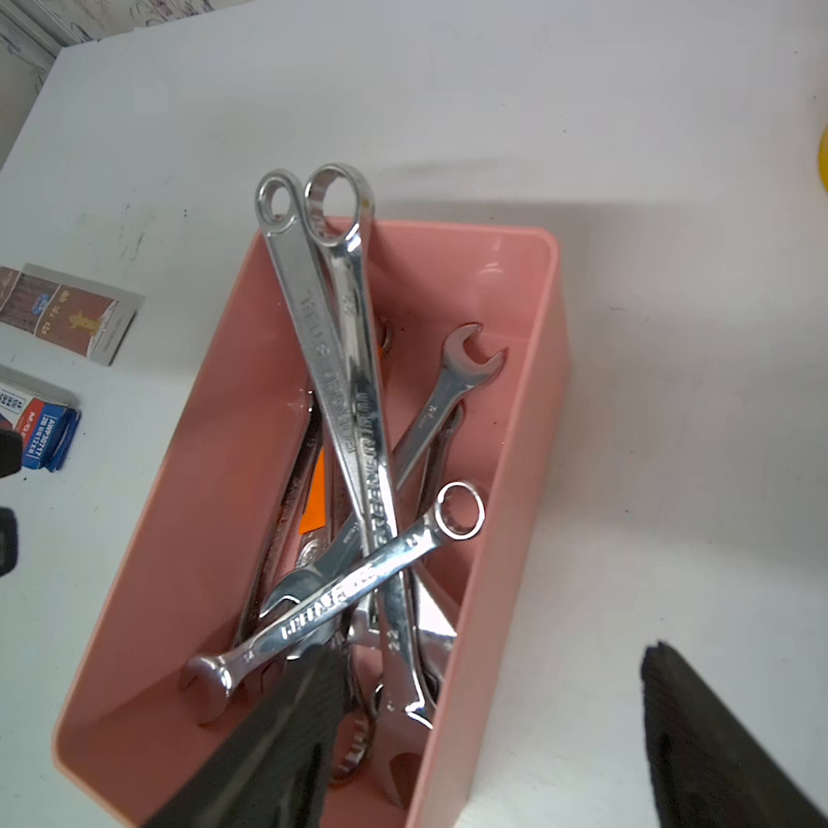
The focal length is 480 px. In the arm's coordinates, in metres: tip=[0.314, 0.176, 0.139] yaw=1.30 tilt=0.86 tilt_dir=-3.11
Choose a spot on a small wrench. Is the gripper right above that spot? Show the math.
Small wrench: pixel (363, 581)
Going straight down, the gripper lands at: (574, 623)
Error right in the picture ≈ -0.088 m
Error up in the picture ≈ 0.016 m
Picture right, in the arm's axes = (cos(yaw), sin(yaw)) = (cos(1.30), sin(1.30)) = (0.267, 0.964)
Picture up, in the arm's axes = (-sin(yaw), cos(yaw)) = (-0.964, 0.267)
Move = error right * picture right + error up * picture up = -0.088 * (0.267, 0.964) + 0.016 * (-0.964, 0.267) = (-0.039, -0.081) m
Target = tip + move = (0.314, 0.176) + (-0.039, -0.081) = (0.275, 0.095) m
Distance to move = sqrt((-0.039)^2 + (-0.081)^2) = 0.090 m
Lined up (within 0.02 m)? 0.090 >= 0.02, so no
